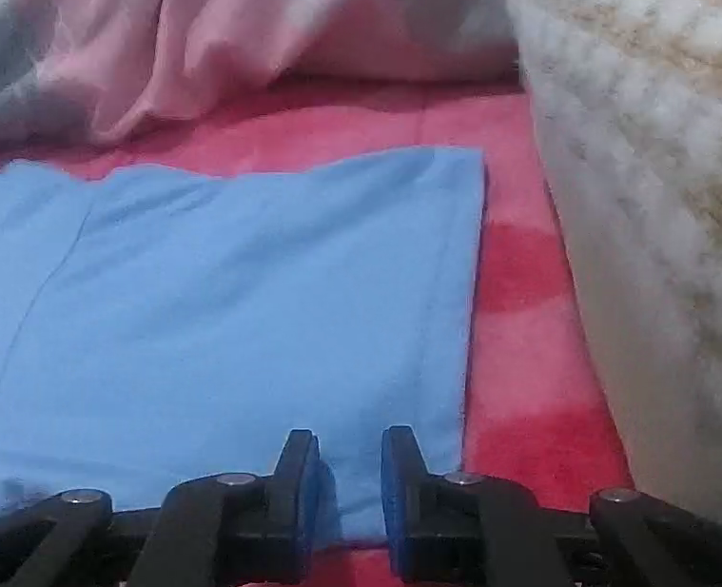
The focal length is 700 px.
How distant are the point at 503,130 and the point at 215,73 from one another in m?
0.148

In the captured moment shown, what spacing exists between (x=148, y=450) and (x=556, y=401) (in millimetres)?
107

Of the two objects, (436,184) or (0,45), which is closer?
(436,184)

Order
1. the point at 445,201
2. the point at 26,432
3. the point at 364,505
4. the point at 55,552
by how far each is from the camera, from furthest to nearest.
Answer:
the point at 445,201 > the point at 26,432 > the point at 364,505 > the point at 55,552

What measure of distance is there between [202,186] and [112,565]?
0.228 meters

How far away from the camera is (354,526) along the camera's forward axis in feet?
0.498

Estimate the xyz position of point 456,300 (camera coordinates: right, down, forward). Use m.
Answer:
(0.029, 0.002, 0.217)

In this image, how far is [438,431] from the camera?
0.571ft

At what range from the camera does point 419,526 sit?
0.095 m

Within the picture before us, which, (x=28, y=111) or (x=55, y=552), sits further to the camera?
(x=28, y=111)

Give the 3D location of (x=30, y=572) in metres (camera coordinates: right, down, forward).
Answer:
(-0.038, 0.032, 0.071)

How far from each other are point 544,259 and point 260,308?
0.095m

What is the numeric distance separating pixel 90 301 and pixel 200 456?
90 mm

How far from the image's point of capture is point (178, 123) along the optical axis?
1.173 ft

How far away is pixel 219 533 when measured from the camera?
84 millimetres

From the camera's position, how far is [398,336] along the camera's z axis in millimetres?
206

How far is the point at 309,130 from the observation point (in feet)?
1.092

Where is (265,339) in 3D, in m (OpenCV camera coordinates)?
(-0.028, 0.014, 0.209)

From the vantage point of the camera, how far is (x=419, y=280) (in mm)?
226

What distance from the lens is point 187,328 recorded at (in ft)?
0.708

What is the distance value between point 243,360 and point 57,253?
0.108 metres

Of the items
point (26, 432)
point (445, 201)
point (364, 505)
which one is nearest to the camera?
point (364, 505)

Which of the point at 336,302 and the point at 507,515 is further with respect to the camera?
the point at 336,302
